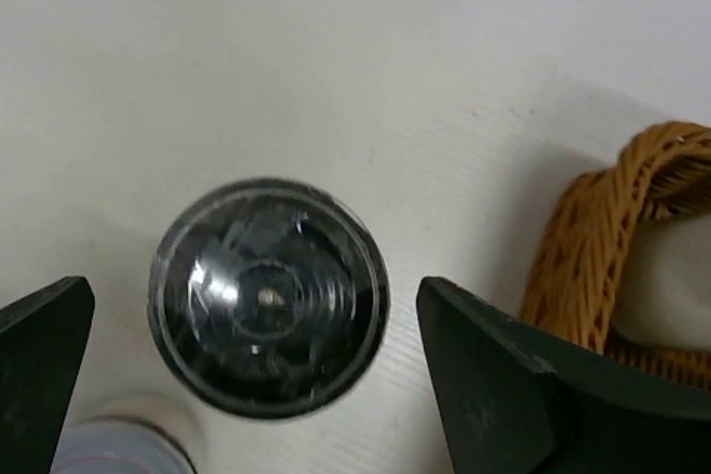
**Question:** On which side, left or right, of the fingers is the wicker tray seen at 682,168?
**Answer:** Right.

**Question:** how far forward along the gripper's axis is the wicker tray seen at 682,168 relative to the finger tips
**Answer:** Approximately 4.1 inches.

